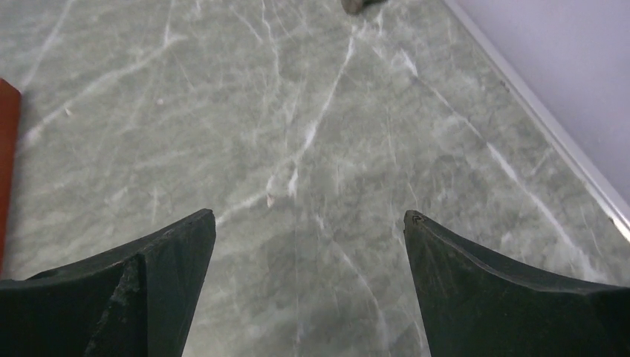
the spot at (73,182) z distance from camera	23.1 cm
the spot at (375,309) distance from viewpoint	18.0 cm
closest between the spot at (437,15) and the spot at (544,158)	the spot at (544,158)
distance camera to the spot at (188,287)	11.9 cm
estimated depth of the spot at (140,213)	21.6 cm
